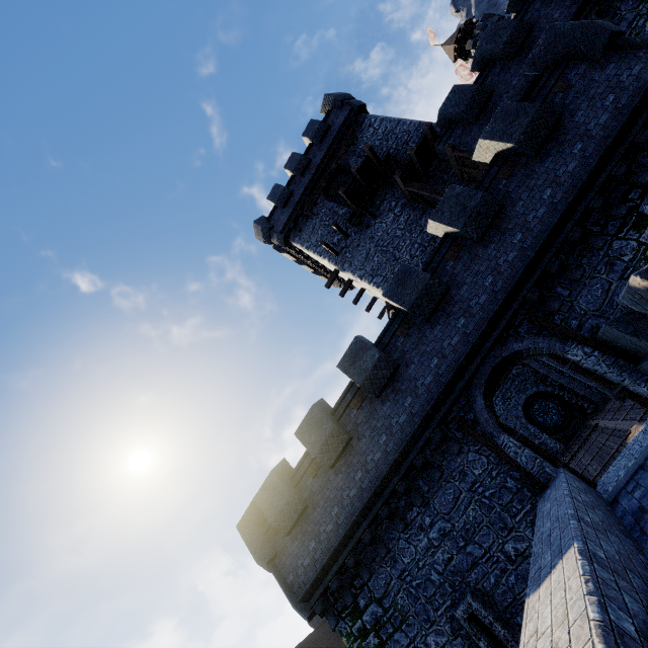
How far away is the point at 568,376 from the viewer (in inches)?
907

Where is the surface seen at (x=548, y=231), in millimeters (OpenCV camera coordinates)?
(6435, -2658, 9297)

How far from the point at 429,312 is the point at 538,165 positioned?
18.0ft

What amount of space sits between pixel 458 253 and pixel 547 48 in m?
7.09

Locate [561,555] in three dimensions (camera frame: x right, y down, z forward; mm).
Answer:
(2629, 2562, 3588)

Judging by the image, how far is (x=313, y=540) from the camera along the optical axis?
1113 cm

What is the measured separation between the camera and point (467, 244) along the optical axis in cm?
1057

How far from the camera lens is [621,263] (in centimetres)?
863

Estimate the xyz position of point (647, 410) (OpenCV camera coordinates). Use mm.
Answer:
(9867, 2641, 9883)

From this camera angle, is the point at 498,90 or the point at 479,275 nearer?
the point at 479,275

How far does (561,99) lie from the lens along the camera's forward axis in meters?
10.0

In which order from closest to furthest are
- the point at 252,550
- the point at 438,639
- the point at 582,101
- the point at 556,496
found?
the point at 556,496
the point at 438,639
the point at 582,101
the point at 252,550

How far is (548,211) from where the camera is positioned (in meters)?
9.48

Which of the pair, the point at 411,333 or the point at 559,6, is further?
the point at 559,6

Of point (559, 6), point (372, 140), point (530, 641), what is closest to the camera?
point (530, 641)

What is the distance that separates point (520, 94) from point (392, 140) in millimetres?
7569

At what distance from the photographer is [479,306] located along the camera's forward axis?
991cm

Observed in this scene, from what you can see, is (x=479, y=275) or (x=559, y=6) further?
(x=559, y=6)

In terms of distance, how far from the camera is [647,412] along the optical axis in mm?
9742

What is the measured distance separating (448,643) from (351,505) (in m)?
4.09

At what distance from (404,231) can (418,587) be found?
1536cm

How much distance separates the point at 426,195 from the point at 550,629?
59.2 feet

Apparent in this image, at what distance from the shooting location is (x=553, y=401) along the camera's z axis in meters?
24.1
